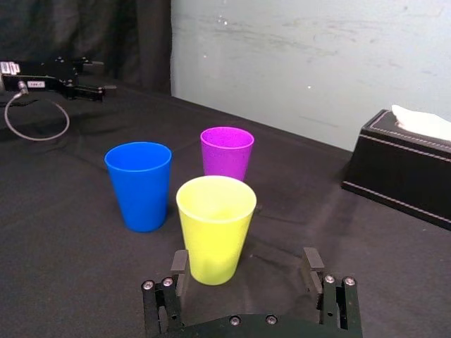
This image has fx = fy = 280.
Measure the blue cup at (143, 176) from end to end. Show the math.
Actual size ≈ 9.5 cm
Edge pixels: (133, 142), (159, 226)
Apparent size = √((159 - 133)² + (226 - 142)²) = 88 px
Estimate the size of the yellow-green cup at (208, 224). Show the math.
Actual size ≈ 9.4 cm
Edge pixels: (193, 277), (223, 176)
Apparent size = √((223 - 193)² + (277 - 176)²) = 105 px
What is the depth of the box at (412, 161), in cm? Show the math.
Actual size ≈ 10.0 cm
Edge pixels: (394, 208), (423, 135)
Apparent size = √((423 - 394)² + (208 - 135)²) = 79 px
Distance from the camera = focal length × actual size / apparent size = 280 × 10.0 / 79 = 35.4 cm
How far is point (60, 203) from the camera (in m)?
0.330
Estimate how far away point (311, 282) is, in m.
0.157
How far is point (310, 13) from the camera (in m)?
0.719
